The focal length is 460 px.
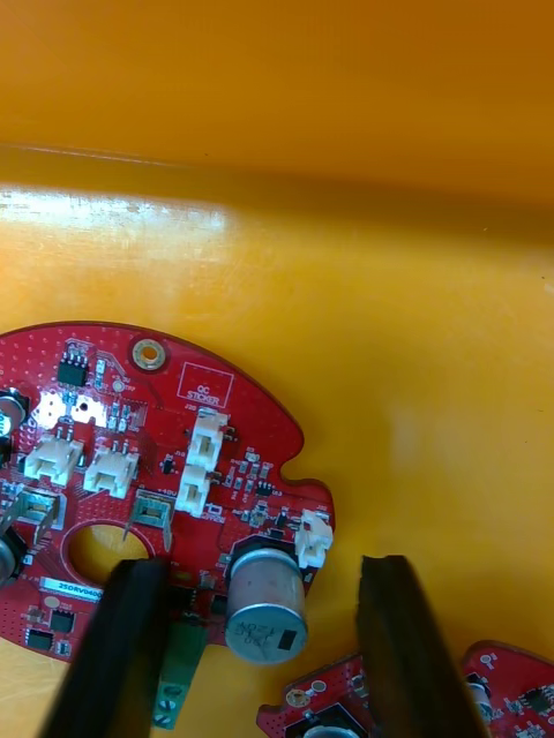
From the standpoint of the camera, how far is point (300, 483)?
3.91 inches

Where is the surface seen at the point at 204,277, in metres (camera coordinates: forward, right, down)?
(0.095, -0.013, -0.017)

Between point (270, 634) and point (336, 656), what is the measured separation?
40 mm

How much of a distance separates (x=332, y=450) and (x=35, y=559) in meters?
0.072

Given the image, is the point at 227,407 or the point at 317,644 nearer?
the point at 227,407

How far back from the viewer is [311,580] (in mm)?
102

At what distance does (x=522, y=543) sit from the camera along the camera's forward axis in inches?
4.42

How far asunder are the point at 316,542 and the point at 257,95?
91mm

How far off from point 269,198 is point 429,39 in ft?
0.142

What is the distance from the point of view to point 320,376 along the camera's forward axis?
0.101 metres

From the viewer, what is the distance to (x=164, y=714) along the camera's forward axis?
3.91 inches

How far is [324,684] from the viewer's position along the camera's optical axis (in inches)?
4.33

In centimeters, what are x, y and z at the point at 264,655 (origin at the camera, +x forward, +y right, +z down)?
(8.9, 0.0, 5.9)

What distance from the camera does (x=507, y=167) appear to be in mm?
92

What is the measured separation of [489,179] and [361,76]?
1.31 inches

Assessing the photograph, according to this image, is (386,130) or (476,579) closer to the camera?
(386,130)

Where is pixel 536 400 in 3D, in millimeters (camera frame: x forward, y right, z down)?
(104, 63, 10)

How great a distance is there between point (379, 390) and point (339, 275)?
0.090 feet

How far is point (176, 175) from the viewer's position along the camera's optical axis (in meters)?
0.090

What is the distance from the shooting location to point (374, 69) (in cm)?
8.8
